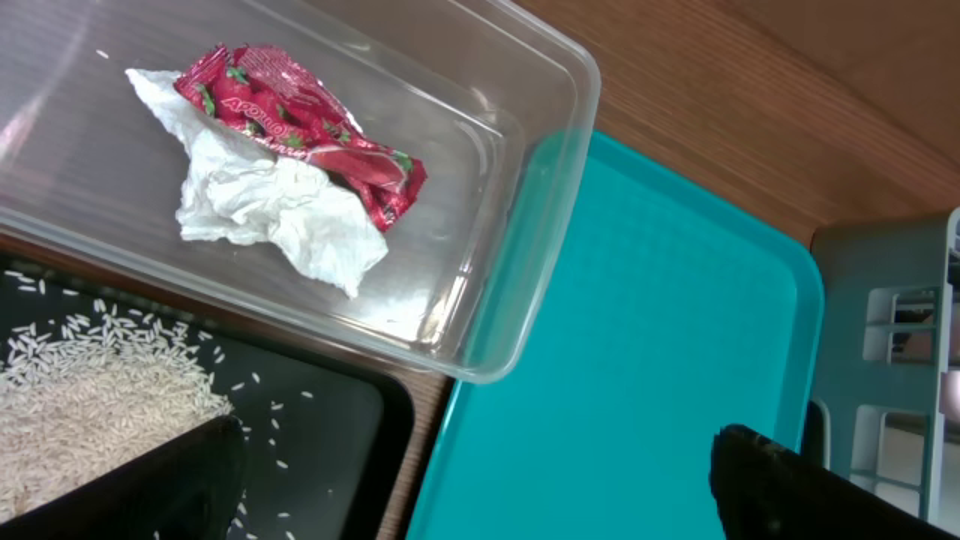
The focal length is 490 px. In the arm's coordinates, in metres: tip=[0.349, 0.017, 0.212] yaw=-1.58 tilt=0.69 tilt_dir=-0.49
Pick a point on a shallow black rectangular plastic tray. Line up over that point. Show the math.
Shallow black rectangular plastic tray: pixel (338, 437)
Going straight down, the gripper lands at: (349, 373)
Error right in the picture ≈ -0.006 m
Error up in the picture ≈ -0.037 m
Picture right, in the arm's axes = (cos(yaw), sin(yaw)) = (cos(-1.58), sin(-1.58)) = (-0.009, -1.000)
Picture up, in the arm's axes = (-sin(yaw), cos(yaw)) = (1.000, -0.009)
Move = error right × picture right + error up × picture up = -0.006 × (-0.009, -1.000) + (-0.037) × (1.000, -0.009) = (-0.037, 0.006) m
New position = tip + move = (0.349, 0.017) + (-0.037, 0.006) = (0.312, 0.023) m
Length of the move = √((-0.037)² + 0.006²) = 0.037 m
Already lined up (within 0.02 m)? 0.037 ≥ 0.02, so no
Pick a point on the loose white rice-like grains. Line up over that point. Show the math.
Loose white rice-like grains: pixel (90, 396)
Going straight down, the gripper lands at: (349, 373)
Error right in the picture ≈ -0.130 m
Error up in the picture ≈ -0.010 m
Picture right, in the arm's axes = (cos(yaw), sin(yaw)) = (cos(-1.58), sin(-1.58)) = (-0.009, -1.000)
Picture up, in the arm's axes = (-sin(yaw), cos(yaw)) = (1.000, -0.009)
Move = error right × picture right + error up × picture up = -0.130 × (-0.009, -1.000) + (-0.010) × (1.000, -0.009) = (-0.009, 0.130) m
New position = tip + move = (0.349, 0.017) + (-0.009, 0.130) = (0.340, 0.147) m
Length of the move = √((-0.009)² + 0.130²) = 0.130 m
Already lined up (within 0.02 m)? 0.130 ≥ 0.02, so no
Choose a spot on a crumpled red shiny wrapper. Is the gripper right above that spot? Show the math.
Crumpled red shiny wrapper: pixel (302, 126)
Going straight down, the gripper lands at: (349, 373)
Error right in the picture ≈ -0.036 m
Error up in the picture ≈ 0.135 m
Picture right, in the arm's axes = (cos(yaw), sin(yaw)) = (cos(-1.58), sin(-1.58)) = (-0.009, -1.000)
Picture up, in the arm's axes = (-sin(yaw), cos(yaw)) = (1.000, -0.009)
Move = error right × picture right + error up × picture up = -0.036 × (-0.009, -1.000) + 0.135 × (1.000, -0.009) = (0.135, 0.035) m
New position = tip + move = (0.349, 0.017) + (0.135, 0.035) = (0.484, 0.052) m
Length of the move = √(0.135² + 0.035²) = 0.139 m
Lined up (within 0.02 m)? 0.139 ≥ 0.02, so no
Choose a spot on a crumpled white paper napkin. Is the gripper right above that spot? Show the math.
Crumpled white paper napkin: pixel (278, 218)
Going straight down, the gripper lands at: (349, 373)
Error right in the picture ≈ -0.046 m
Error up in the picture ≈ 0.086 m
Picture right, in the arm's axes = (cos(yaw), sin(yaw)) = (cos(-1.58), sin(-1.58)) = (-0.009, -1.000)
Picture up, in the arm's axes = (-sin(yaw), cos(yaw)) = (1.000, -0.009)
Move = error right × picture right + error up × picture up = -0.046 × (-0.009, -1.000) + 0.086 × (1.000, -0.009) = (0.086, 0.045) m
New position = tip + move = (0.349, 0.017) + (0.086, 0.045) = (0.435, 0.062) m
Length of the move = √(0.086² + 0.045²) = 0.097 m
Lined up (within 0.02 m)? 0.097 ≥ 0.02, so no
